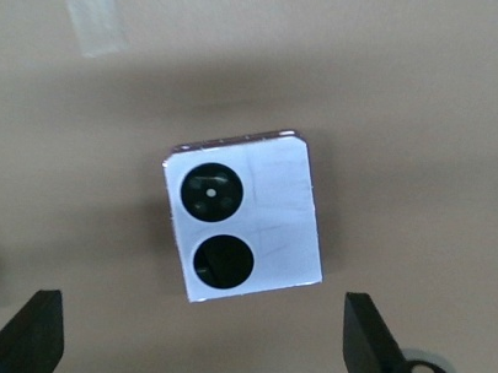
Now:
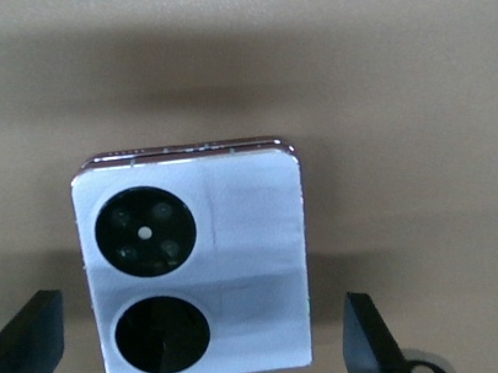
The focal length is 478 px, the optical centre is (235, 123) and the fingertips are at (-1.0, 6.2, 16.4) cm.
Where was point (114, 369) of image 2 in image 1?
[192, 286]
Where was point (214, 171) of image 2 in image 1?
[253, 152]
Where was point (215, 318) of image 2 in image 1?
[257, 249]
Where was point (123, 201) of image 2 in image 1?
[197, 173]
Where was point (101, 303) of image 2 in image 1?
[183, 241]
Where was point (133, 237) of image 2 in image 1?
[203, 195]
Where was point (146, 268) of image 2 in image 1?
[212, 216]
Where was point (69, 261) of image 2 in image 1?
[158, 215]
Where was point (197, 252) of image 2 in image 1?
[244, 205]
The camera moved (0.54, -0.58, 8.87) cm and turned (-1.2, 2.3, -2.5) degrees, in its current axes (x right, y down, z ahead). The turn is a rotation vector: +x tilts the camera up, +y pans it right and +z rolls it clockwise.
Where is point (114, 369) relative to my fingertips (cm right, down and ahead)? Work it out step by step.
Same point in image 1: (192, 286)
Lens distortion: small
With the camera's turn undone = (192, 286) rotated by (1.2, -2.3, 2.5) degrees = (166, 273)
Shift in y = 273 - 369 = -96 px
Pixels from centre = 273 - 123 = 150 px
Depth = (focal length * move down - pixels from centre * move ahead) / shift = (478 * (-0.58) - 150 * 8.87) / (-96) = (-277.24 - 1330.5) / (-96) = -1607.74 / (-96) = 16.7 cm
Right of the camera ~ -4.3 cm
Down from the camera ~ 8.7 cm
From the fingertips = (right, down, depth) - fingertips = (-4.3, 8.7, 16.7) - (-1.0, 6.2, 16.4) = (-3.3, 2.5, 0.3) cm
Between the fingers? no
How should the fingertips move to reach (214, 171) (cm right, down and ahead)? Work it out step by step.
Same point in image 1: (253, 152)
Lens distortion: small
With the camera's turn undone = (253, 152) rotated by (1.2, -2.3, 2.5) degrees = (233, 142)
Shift in y = 142 - 171 = -29 px
Pixels from centre = 142 - 123 = 19 px
Depth = (focal length * move down - pixels from centre * move ahead) / shift = (478 * (-0.58) - 19 * 8.87) / (-29) = (-277.24 - 168.53) / (-29) = -445.77 / (-29) = 15.4 cm
Right of the camera = (x - centre x) * depth / focal length = (214 - 235) * 15.4 / 478 = -0.7 cm
Down from the camera = (y - centre y) * depth / focal length = (171 - 123) * 15.4 / 478 = 1.5 cm
From the fingertips = (right, down, depth) - fingertips = (-0.7, 1.5, 15.4) - (-1.0, 6.2, 16.4) = (0.3, -4.7, -1.0) cm
Between the fingers? no
